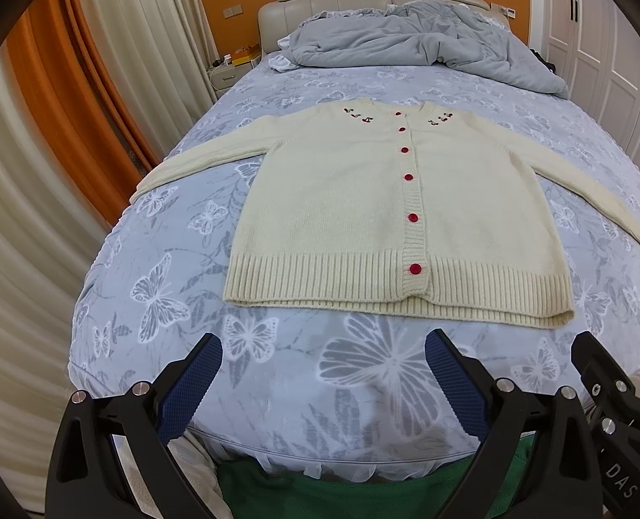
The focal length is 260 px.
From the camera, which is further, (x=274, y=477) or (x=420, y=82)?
(x=420, y=82)

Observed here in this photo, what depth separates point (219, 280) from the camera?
32.2 cm

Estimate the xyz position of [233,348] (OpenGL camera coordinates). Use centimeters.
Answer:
(-9.7, -10.0, -26.8)

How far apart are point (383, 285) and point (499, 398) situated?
0.215 m

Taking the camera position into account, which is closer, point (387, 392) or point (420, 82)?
point (387, 392)

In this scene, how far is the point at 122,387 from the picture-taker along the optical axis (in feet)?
0.820

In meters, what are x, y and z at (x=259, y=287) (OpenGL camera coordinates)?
(-0.071, -0.033, -0.297)

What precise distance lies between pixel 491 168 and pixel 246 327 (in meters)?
0.469

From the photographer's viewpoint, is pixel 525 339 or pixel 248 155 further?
pixel 248 155

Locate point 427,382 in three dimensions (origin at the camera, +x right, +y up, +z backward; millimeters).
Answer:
(105, -121, -218)

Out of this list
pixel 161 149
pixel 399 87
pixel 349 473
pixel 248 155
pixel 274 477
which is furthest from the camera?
pixel 161 149

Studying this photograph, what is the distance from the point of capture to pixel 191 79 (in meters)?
1.347

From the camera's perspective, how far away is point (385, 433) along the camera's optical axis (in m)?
0.200

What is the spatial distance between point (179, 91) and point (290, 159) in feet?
5.032

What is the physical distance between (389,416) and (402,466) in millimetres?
60

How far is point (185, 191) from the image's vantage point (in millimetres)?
456

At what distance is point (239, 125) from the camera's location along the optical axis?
601 mm

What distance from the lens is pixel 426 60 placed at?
2.578 feet

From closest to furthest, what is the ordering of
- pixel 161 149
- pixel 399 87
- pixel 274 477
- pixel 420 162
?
1. pixel 274 477
2. pixel 420 162
3. pixel 399 87
4. pixel 161 149

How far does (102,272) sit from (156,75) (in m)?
1.399

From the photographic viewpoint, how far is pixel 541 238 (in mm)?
272

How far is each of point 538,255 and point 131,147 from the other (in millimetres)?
1518

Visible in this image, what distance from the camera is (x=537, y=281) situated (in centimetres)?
24.1
